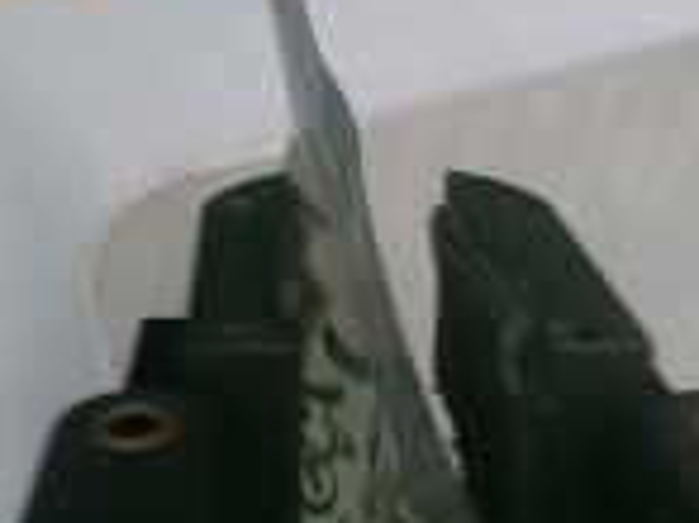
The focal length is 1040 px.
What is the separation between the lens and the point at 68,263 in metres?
0.28

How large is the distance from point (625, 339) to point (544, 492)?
0.044 ft

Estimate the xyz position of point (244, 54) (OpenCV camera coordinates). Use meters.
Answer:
(-0.034, -0.067, 0.330)

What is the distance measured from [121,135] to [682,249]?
0.534 feet

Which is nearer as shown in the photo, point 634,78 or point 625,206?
point 634,78

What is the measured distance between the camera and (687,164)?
0.25 meters

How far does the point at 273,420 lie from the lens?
0.08m

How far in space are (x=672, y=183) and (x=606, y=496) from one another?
186 millimetres

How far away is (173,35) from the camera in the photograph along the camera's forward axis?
33.3cm

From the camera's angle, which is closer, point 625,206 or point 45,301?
point 625,206

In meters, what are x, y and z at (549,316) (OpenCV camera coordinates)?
(0.015, 0.004, 0.081)

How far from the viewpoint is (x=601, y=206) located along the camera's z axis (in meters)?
0.25

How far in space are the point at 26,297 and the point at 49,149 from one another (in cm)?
5.0

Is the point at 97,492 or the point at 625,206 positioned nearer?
the point at 97,492

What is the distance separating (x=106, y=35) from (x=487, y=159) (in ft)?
0.53

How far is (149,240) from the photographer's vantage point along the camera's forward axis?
7.52 inches

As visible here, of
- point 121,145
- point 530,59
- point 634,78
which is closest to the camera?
point 634,78

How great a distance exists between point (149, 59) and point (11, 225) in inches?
2.89

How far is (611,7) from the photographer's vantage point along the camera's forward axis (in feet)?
1.17

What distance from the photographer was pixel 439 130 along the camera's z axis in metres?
0.21

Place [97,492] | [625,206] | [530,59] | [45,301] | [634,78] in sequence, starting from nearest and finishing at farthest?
[97,492], [634,78], [625,206], [45,301], [530,59]

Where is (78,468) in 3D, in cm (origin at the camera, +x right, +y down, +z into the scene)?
(-1.8, 1.3, 6.6)

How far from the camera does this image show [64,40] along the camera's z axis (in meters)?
0.33
